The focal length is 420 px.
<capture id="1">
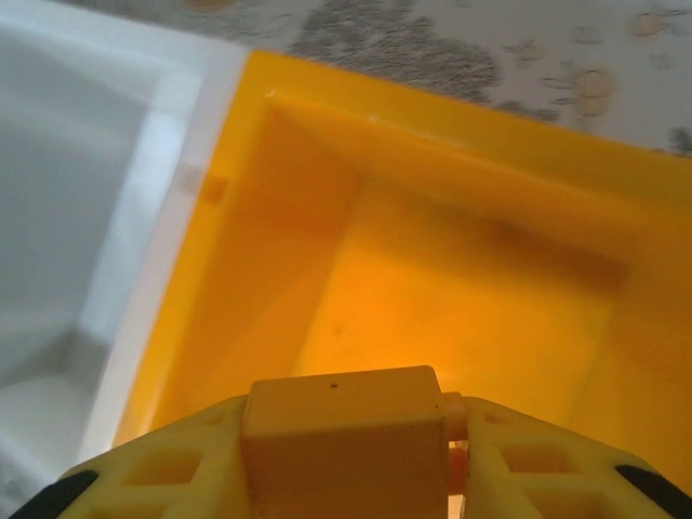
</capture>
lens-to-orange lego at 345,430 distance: 7.1 centimeters.
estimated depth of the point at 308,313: 16.8 centimeters.
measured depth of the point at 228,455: 6.7 centimeters.
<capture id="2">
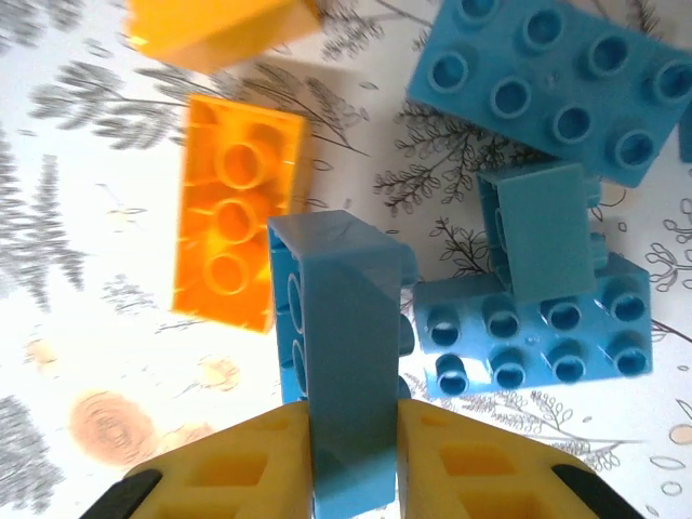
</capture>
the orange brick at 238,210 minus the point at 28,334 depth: -4.5 centimeters.
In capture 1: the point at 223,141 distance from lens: 11.8 centimeters.
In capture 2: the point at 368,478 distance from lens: 8.9 centimeters.
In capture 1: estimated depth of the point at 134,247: 20.9 centimeters.
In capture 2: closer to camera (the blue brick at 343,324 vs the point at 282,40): The blue brick at 343,324.
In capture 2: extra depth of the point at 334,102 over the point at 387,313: 4.8 centimeters.
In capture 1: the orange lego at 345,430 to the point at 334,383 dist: 1.1 centimeters.
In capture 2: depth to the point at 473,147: 12.5 centimeters.
